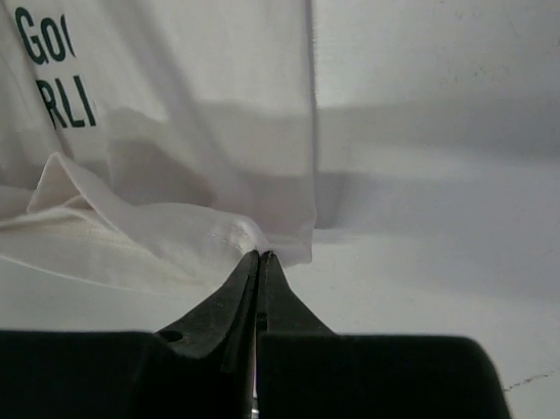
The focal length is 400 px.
Looking at this photo, what's the depth of pixel (448,52)? [centimetres]
Answer:
approximately 17.2 cm
how far apart pixel (318,83) and pixel (448,52)
[centimetres]
Answer:
approximately 5.8 cm
Which lies at the greater depth: pixel (40,233) or pixel (385,34)?
Answer:
pixel (40,233)
What distance is pixel (318,83) from the camera at? [centimetres]
Answer:
approximately 19.3 cm
